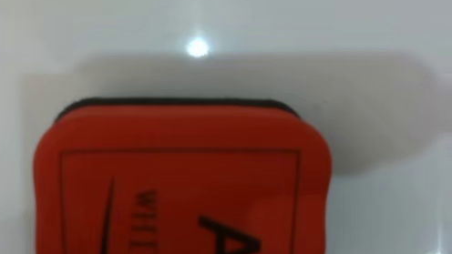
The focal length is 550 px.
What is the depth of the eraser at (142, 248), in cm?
10.7
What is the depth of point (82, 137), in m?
0.104
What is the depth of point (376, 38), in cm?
14.1
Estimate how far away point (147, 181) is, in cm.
10.5
